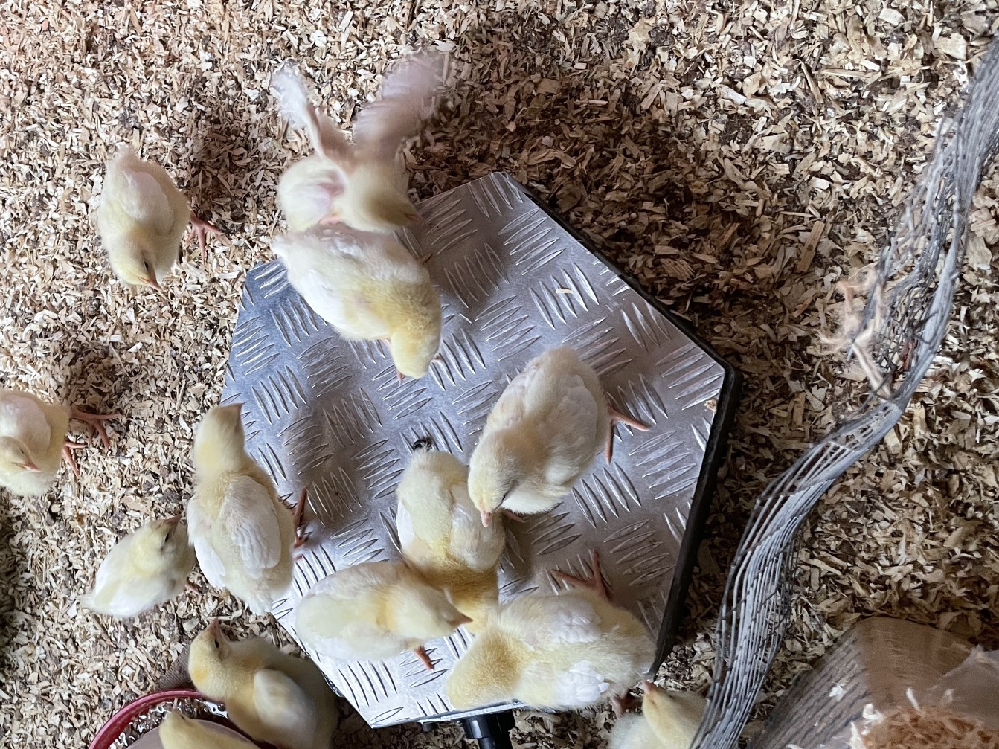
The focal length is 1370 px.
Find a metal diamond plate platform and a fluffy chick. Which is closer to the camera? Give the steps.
Metal diamond plate platform: at (478, 355), depth ≈ 99.2 cm
Fluffy chick: at (552, 653), depth ≈ 87.8 cm
Compare the depths: 87.8 < 99.2
Answer: fluffy chick
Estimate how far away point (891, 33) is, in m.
0.92
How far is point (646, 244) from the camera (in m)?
0.99
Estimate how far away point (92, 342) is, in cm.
121.4
